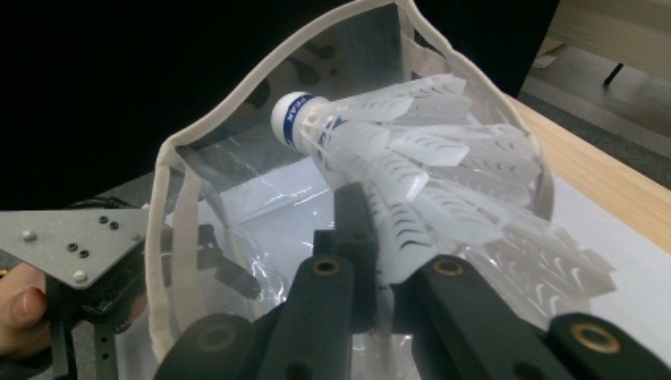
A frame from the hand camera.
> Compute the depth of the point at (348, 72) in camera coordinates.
It's 31.7cm away.
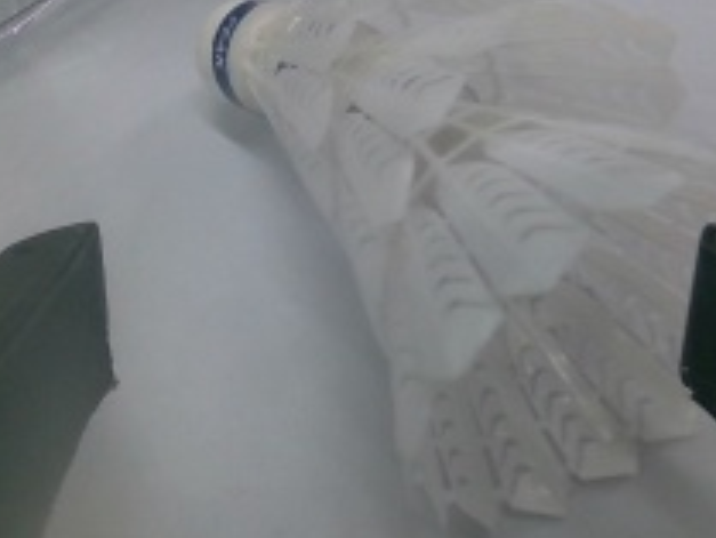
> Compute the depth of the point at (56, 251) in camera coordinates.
It's 8.9cm away.
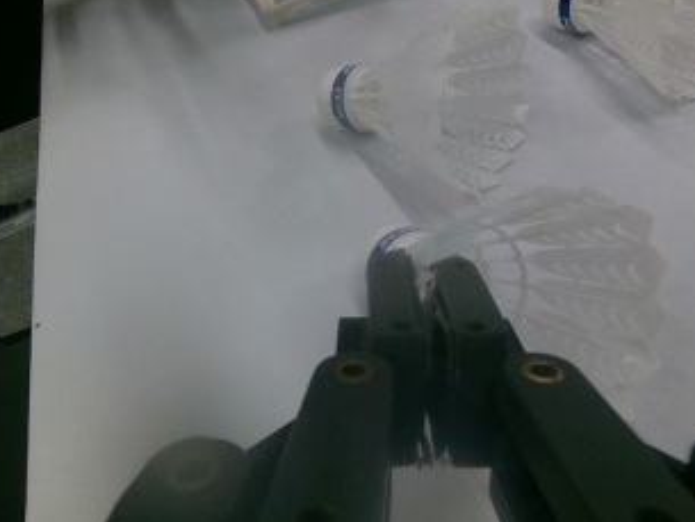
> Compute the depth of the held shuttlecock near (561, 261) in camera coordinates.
It's 14.1cm away.
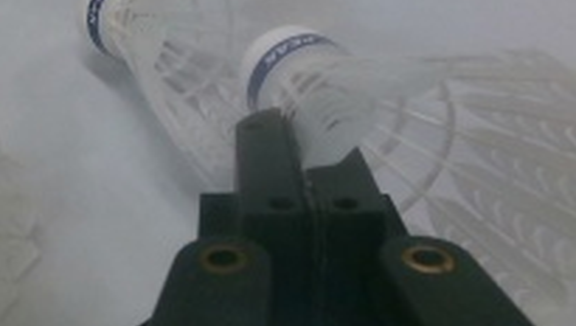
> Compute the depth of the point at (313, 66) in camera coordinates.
It's 12.9cm away.
